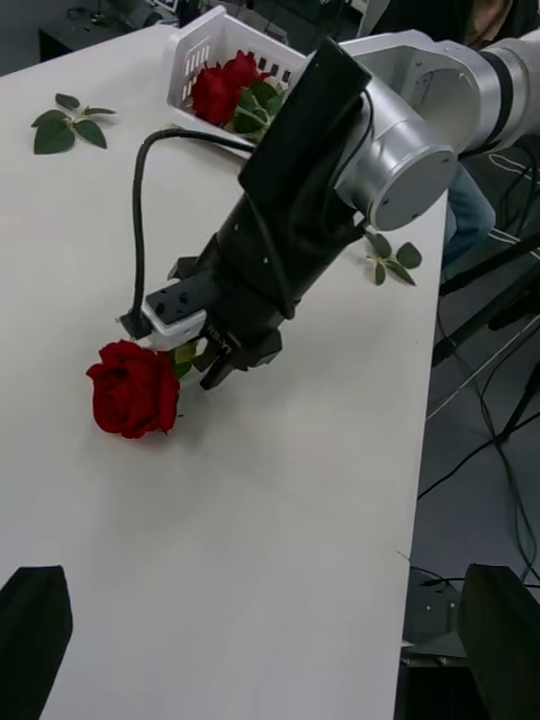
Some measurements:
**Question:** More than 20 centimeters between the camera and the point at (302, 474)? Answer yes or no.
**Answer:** Yes.

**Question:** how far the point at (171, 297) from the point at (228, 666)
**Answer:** Taking depth into account, the point at (171, 297) and the point at (228, 666) are 26.9 centimeters apart.

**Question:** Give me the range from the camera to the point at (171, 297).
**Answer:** The range from the camera to the point at (171, 297) is 31.8 centimeters.

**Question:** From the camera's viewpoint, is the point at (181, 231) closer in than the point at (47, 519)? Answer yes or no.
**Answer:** No.

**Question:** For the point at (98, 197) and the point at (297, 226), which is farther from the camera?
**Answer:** Seen from the camera, of the point at (98, 197) and the point at (297, 226) the further one is the point at (98, 197).

